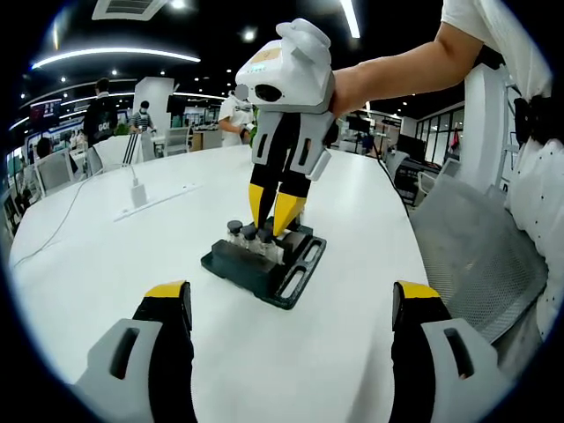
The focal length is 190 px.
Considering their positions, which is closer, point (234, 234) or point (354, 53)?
point (234, 234)

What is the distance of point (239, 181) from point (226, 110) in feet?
4.311

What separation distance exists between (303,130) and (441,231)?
1.138ft

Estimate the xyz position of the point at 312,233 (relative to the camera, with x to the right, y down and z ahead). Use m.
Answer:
(0.039, 0.046, 0.306)

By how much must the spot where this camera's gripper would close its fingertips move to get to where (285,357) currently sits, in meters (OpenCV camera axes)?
(-0.006, 0.078, 0.011)

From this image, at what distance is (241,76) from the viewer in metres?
0.117

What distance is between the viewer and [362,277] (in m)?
0.235

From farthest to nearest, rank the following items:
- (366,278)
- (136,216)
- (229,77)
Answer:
(229,77) → (136,216) → (366,278)

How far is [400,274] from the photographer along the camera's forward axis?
9.39 inches

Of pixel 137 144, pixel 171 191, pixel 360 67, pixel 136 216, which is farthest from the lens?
pixel 137 144

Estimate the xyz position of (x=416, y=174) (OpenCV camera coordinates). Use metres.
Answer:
(2.045, -0.489, 2.454)

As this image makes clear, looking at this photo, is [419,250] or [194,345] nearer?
[194,345]

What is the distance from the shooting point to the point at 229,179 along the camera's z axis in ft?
1.946

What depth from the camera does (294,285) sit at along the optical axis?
21.5 cm

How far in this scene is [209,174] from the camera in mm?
623

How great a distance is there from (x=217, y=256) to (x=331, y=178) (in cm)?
61.2

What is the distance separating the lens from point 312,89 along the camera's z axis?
0.412 feet

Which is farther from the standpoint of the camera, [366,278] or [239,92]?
[366,278]

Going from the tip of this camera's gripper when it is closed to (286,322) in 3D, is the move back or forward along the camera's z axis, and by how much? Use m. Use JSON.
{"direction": "forward", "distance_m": 0.049}

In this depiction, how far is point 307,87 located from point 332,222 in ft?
0.986

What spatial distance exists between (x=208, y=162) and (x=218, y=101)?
6385 mm

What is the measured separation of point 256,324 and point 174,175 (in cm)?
61.9

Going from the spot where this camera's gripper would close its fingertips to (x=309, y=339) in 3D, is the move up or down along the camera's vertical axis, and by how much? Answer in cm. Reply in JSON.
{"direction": "down", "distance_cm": 7.2}

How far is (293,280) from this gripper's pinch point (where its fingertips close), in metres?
0.113

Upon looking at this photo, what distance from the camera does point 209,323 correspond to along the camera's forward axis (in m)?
0.147

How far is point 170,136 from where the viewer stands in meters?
2.541

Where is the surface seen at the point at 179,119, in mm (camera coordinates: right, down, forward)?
(-2382, -1873, 3235)
